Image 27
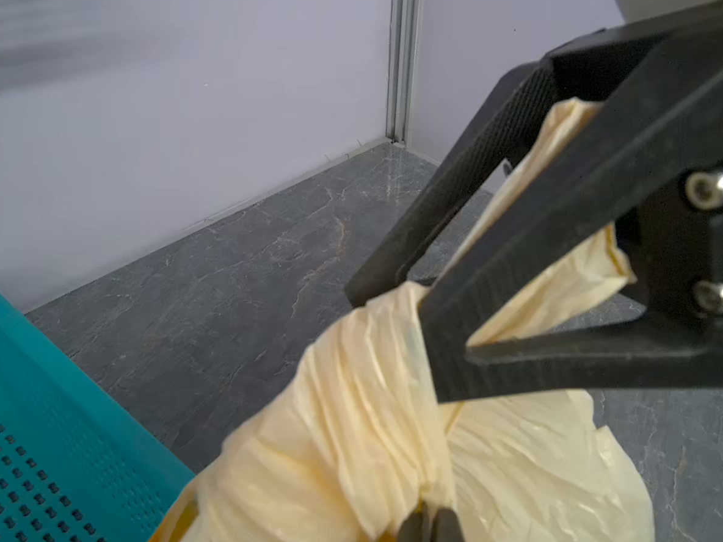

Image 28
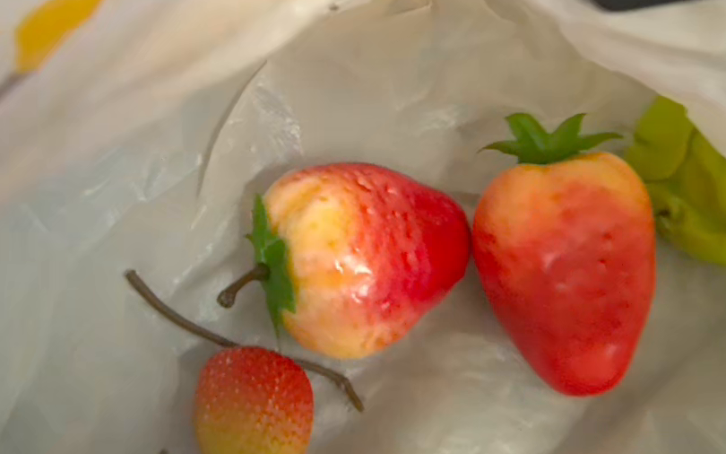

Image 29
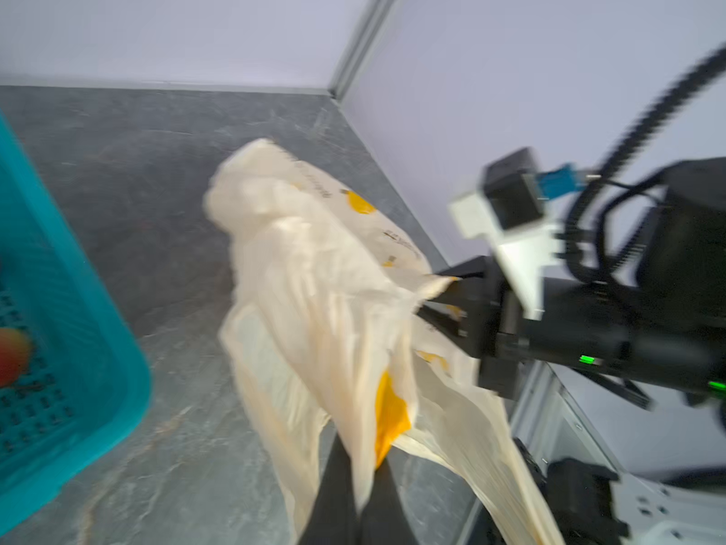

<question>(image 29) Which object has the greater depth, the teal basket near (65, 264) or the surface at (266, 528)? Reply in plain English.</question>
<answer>The surface at (266, 528) lies farther out.</answer>
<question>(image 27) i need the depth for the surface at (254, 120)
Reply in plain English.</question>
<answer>About 58.6 cm.</answer>
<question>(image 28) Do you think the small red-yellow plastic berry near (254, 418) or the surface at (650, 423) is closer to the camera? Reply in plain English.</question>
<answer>It's the small red-yellow plastic berry near (254, 418).</answer>
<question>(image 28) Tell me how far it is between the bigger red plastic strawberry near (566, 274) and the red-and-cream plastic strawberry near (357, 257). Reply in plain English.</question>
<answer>approx 6.6 cm</answer>
